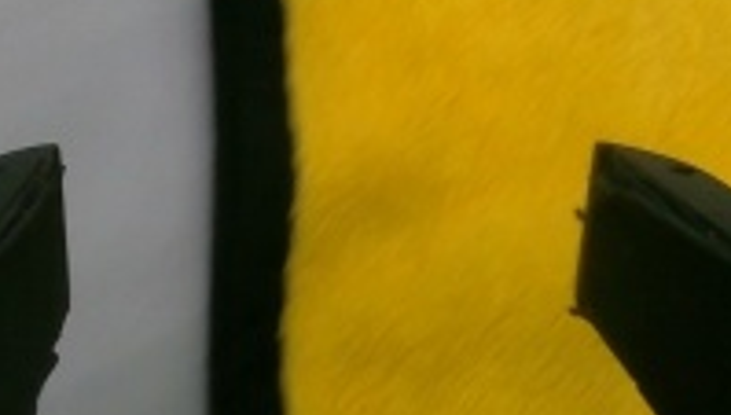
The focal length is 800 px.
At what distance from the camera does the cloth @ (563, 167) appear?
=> roughly 174 mm
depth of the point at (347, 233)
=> roughly 159 mm
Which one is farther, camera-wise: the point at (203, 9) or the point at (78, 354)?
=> the point at (203, 9)
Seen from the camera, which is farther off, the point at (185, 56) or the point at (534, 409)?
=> the point at (185, 56)
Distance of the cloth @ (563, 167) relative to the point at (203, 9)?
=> roughly 87 mm
